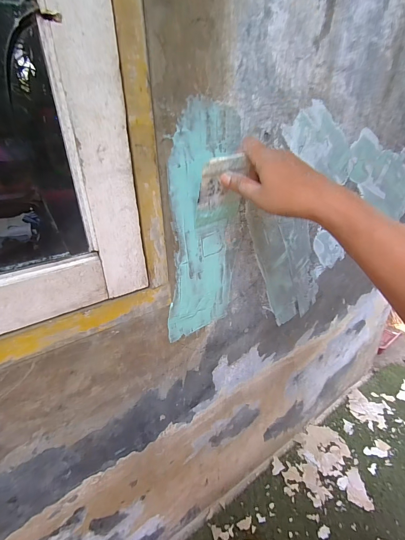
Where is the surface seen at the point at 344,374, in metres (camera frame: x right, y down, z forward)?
(0.534, 0.394, 1.046)

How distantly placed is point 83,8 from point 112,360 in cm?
40.5

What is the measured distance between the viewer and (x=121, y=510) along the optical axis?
0.581 meters

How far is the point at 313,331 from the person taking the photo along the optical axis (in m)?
0.750

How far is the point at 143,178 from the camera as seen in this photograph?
0.333 m

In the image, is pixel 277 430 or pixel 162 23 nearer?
pixel 162 23

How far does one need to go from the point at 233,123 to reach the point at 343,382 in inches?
42.01

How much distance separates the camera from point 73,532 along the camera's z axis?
52.7cm

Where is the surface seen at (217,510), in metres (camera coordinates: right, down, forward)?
(0.044, 0.708, 0.818)

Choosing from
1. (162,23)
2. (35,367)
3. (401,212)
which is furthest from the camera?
(401,212)

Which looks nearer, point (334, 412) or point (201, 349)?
point (201, 349)

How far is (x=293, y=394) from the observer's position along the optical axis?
848mm

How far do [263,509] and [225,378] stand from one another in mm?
529

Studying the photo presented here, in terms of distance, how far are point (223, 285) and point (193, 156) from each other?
0.220 meters

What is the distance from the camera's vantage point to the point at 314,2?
37.1cm

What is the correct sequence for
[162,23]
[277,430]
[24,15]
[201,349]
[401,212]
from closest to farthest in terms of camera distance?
[24,15] < [162,23] < [201,349] < [401,212] < [277,430]

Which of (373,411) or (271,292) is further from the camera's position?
(373,411)

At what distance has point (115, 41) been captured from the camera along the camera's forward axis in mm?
265

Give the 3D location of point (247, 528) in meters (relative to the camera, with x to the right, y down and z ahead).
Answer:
(0.125, 0.727, 0.783)

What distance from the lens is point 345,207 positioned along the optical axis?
0.871 ft

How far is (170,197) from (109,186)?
0.263ft

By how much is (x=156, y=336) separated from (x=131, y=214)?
204 mm

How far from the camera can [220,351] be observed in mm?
558
